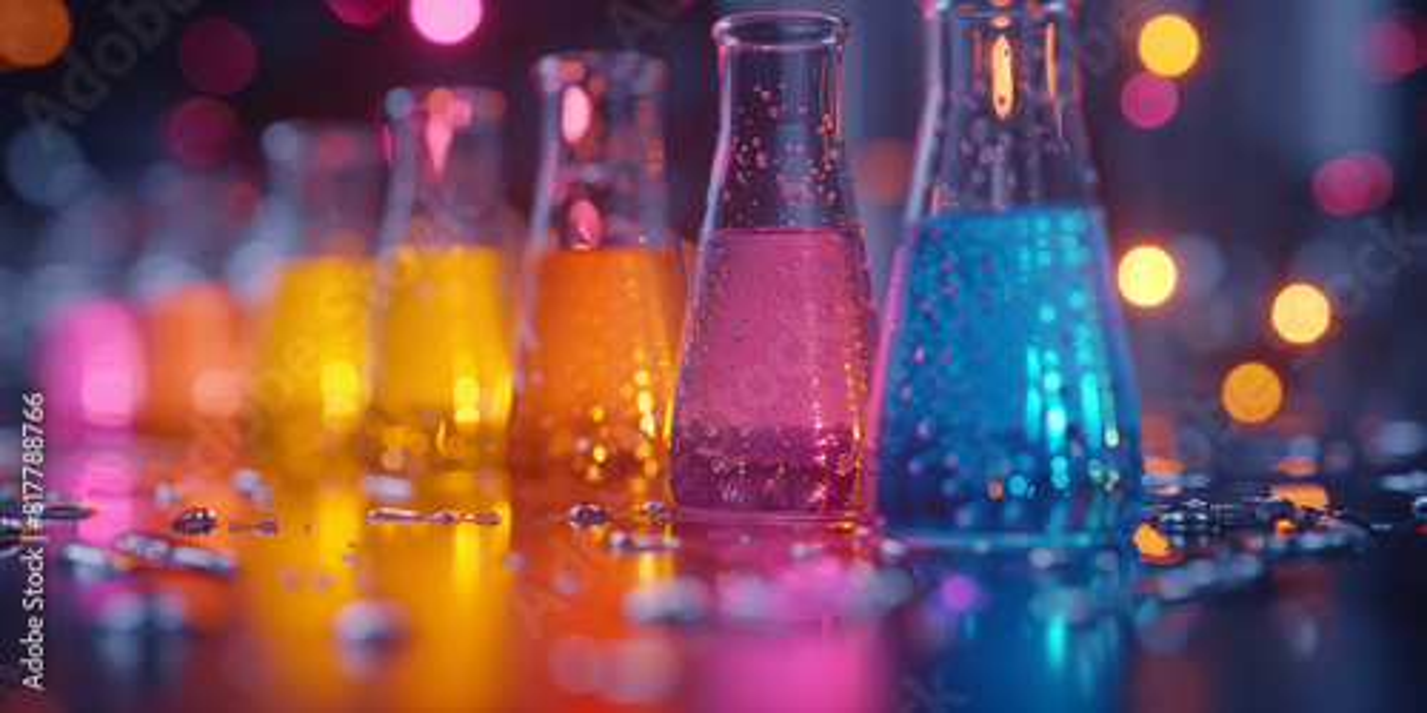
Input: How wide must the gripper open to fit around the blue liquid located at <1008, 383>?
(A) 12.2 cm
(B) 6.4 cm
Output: (B)
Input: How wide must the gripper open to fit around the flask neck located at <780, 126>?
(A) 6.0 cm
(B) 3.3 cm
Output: (B)
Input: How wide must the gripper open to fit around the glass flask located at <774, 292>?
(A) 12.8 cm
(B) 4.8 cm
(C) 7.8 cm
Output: (B)
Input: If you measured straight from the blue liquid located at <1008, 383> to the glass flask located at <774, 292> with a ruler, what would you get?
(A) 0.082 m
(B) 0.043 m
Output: (A)
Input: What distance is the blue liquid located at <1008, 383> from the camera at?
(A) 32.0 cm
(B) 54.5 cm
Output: (B)
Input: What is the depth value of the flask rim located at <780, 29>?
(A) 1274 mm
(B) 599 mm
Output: (B)
